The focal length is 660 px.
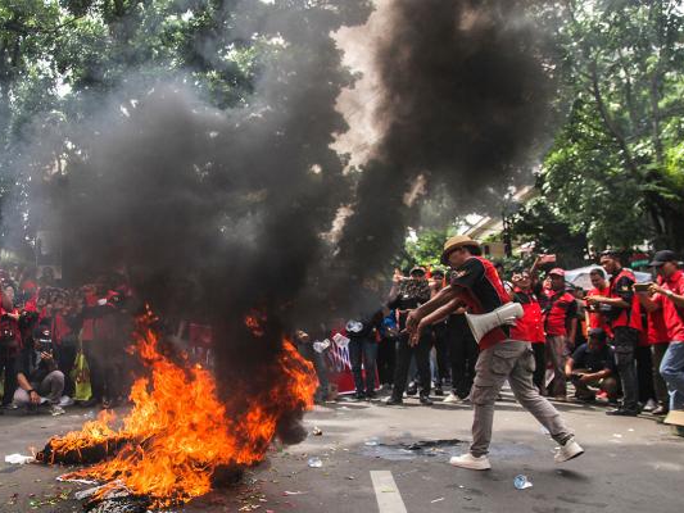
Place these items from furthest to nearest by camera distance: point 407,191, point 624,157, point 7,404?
point 624,157 → point 7,404 → point 407,191

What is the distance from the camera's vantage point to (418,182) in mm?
6541

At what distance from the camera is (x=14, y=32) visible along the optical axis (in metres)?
15.2

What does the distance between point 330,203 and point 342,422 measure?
277 centimetres

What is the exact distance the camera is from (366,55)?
20.9ft

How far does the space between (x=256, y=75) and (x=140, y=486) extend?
13.2 feet

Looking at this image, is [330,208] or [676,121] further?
[676,121]

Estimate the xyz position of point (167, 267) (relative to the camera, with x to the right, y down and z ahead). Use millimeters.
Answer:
(-1520, 95, 5723)

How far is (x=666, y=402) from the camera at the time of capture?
26.0ft

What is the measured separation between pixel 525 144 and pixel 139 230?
151 inches

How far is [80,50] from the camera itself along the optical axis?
11310mm

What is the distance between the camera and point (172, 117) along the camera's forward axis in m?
6.29

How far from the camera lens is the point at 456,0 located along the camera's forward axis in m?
6.11

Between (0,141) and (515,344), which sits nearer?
(515,344)

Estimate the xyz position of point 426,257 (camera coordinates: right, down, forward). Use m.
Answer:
(3.28, 0.02, 25.43)

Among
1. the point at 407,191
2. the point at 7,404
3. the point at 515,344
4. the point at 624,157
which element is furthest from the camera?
the point at 624,157

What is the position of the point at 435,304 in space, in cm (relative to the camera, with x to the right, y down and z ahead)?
(78, 40, 545)

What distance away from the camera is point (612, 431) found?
6.83 m

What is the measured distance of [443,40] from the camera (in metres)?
6.24

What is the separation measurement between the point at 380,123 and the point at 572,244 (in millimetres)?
14569

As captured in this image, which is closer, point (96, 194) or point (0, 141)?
point (96, 194)

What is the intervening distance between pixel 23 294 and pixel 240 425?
8.15 meters

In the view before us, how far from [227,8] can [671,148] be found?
9950 mm
